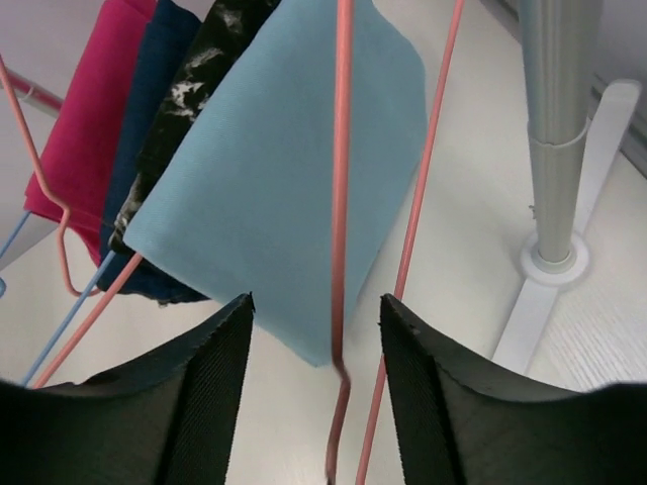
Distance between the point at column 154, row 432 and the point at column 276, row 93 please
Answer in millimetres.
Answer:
235 mm
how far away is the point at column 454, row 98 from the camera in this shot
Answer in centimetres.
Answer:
48.5 cm
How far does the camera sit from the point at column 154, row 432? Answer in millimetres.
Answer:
63 mm
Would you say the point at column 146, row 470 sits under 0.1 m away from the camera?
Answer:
yes
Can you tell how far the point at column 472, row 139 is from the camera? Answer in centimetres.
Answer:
45.9 cm
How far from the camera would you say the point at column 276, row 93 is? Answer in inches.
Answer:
10.2 in
